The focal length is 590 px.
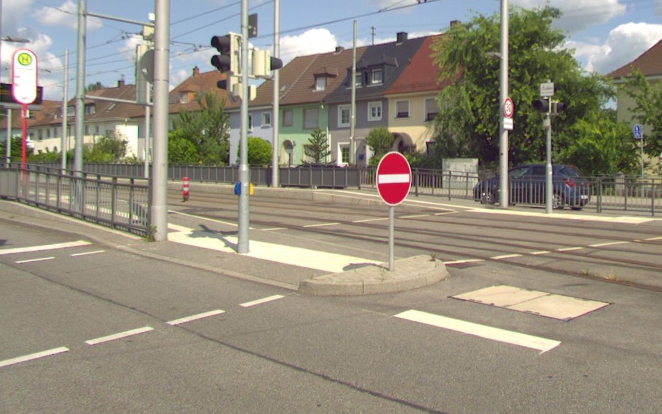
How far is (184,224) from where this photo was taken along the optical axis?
1222 cm

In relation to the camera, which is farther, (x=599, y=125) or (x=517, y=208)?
(x=599, y=125)

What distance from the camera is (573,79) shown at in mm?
28227

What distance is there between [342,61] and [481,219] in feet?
123

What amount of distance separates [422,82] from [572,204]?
24253 millimetres

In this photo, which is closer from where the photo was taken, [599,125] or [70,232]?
[70,232]

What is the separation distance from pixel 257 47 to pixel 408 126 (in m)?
32.5

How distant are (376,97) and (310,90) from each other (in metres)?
9.24

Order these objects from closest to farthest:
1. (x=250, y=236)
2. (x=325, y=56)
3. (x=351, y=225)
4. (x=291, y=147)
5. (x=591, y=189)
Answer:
(x=250, y=236)
(x=351, y=225)
(x=591, y=189)
(x=291, y=147)
(x=325, y=56)

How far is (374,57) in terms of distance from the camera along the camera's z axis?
1865 inches

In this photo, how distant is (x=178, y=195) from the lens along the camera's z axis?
2582cm

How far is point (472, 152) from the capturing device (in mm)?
32146

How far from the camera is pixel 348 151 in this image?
44914mm

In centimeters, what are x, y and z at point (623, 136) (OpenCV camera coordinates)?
(1315, -302, 2532)

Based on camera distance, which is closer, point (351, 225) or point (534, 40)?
point (351, 225)

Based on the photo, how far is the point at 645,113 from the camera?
29.8m

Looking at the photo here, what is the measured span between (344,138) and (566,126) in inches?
766

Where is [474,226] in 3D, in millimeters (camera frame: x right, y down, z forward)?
(3187, 420, 12924)

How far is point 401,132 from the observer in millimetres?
41058

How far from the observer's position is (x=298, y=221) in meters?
14.1

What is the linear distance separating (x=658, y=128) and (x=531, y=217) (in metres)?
15.6

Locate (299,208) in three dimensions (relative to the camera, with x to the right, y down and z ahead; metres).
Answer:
(-0.93, 0.02, 18.72)

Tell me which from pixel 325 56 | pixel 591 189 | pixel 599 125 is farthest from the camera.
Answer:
pixel 325 56
